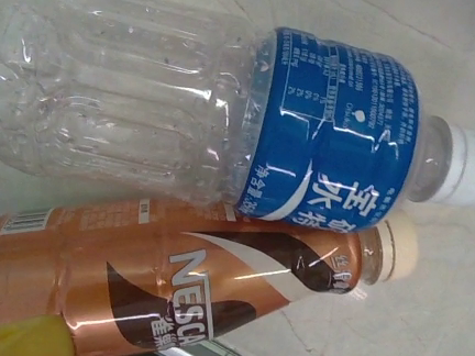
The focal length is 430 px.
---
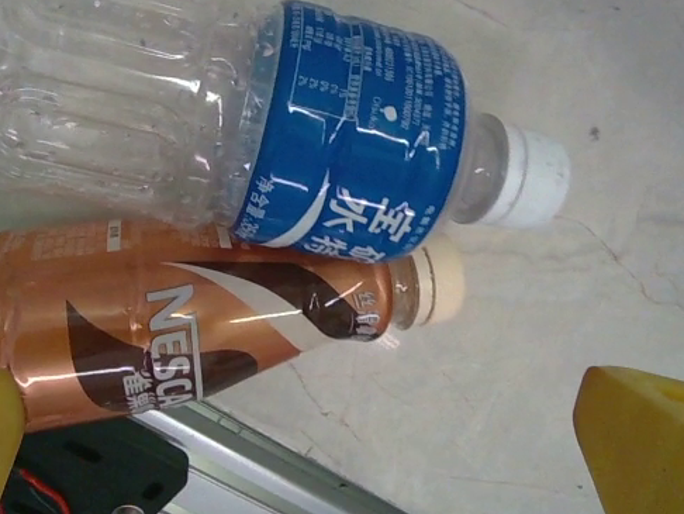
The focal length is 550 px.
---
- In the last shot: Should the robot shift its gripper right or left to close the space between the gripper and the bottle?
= left
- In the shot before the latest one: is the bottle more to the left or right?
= left
